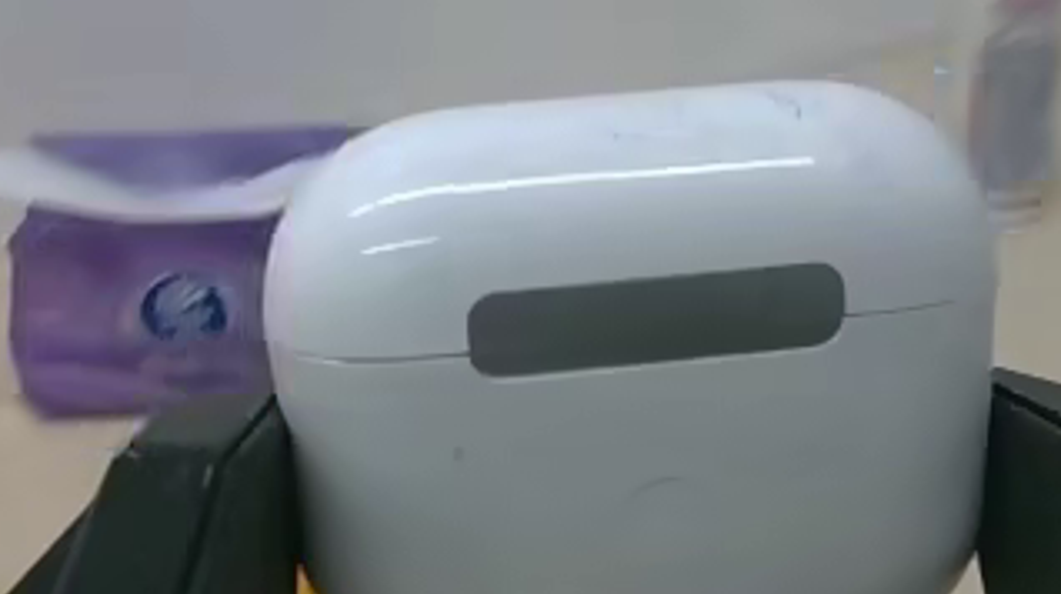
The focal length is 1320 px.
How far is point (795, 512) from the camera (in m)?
0.088
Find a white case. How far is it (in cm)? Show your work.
Pixel: (628, 365)
Endpoints: (289, 421), (989, 351)
Apparent span = √((989 − 289)² + (421 − 351)²) = 703 px
Physical span ≈ 4.7 cm
Depth = focal length × physical span / apparent span = 1320 × 4.7 / 703 = 8.8 cm
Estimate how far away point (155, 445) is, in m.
0.084
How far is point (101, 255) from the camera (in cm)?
38.2
